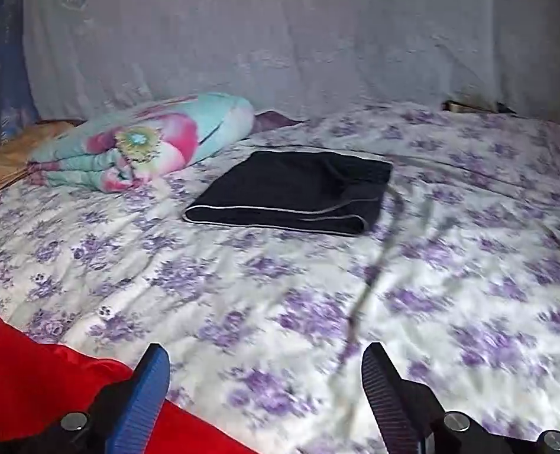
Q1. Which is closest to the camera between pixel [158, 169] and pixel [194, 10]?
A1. pixel [158, 169]

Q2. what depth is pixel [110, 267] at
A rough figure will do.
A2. ~40 centimeters

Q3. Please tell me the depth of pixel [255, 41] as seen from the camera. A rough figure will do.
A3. ~84 centimeters

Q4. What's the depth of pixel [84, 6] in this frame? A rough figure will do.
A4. ~89 centimeters

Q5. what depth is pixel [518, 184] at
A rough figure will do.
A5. ~54 centimeters

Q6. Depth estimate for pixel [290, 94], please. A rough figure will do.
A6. ~87 centimeters

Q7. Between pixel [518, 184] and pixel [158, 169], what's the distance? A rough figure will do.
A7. ~65 centimeters

